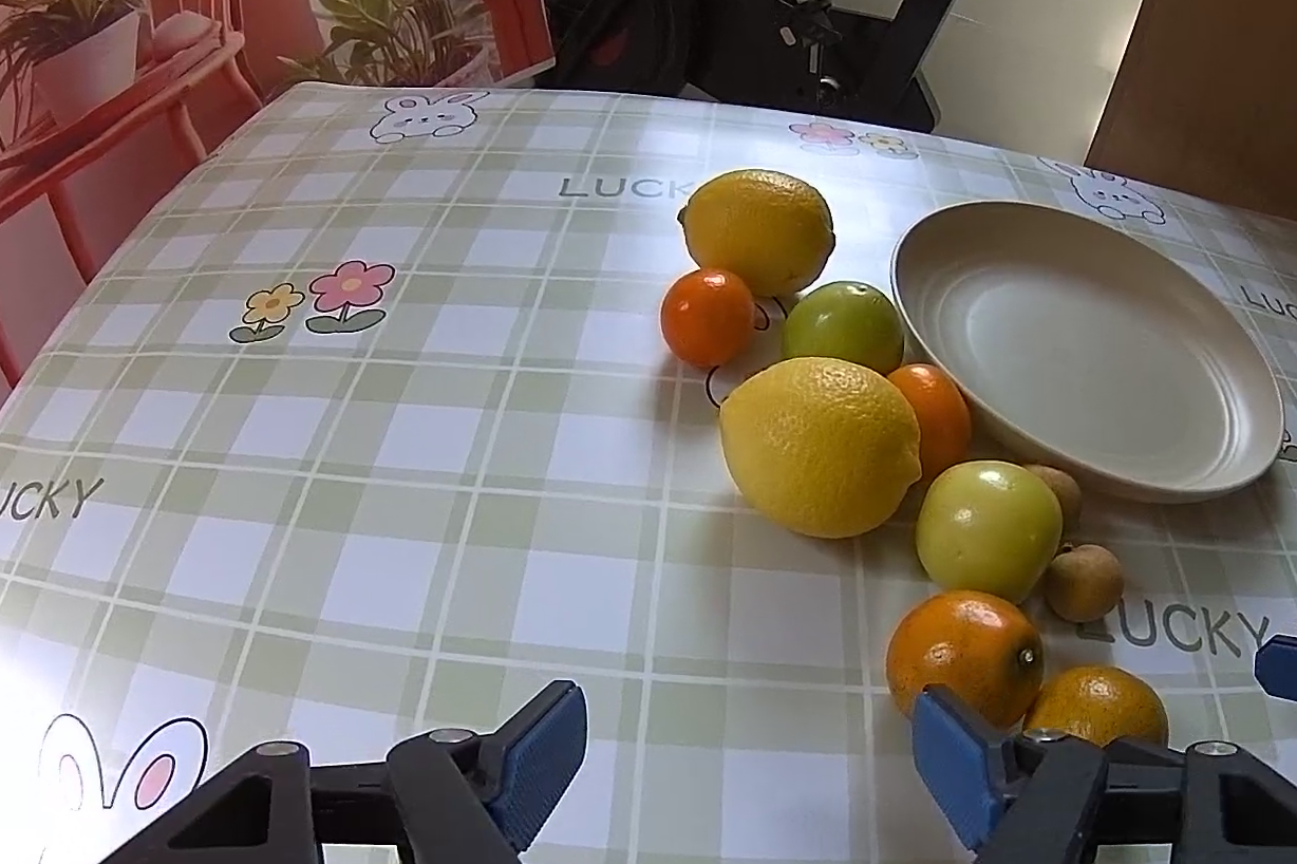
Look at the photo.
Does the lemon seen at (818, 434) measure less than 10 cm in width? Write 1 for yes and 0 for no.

1

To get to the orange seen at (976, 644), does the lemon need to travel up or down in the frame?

Down.

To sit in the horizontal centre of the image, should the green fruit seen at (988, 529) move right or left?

Left.

